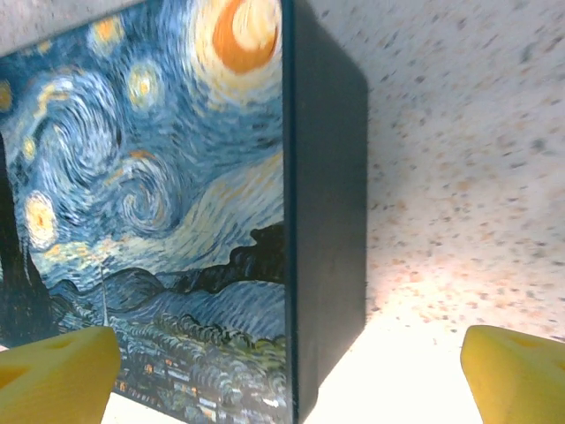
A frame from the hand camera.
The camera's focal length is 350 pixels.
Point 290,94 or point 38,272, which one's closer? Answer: point 290,94
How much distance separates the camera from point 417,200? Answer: 139mm
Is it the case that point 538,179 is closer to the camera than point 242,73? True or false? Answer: false
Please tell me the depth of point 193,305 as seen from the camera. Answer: 99mm
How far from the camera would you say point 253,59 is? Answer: 83mm
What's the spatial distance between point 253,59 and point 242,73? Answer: 4mm
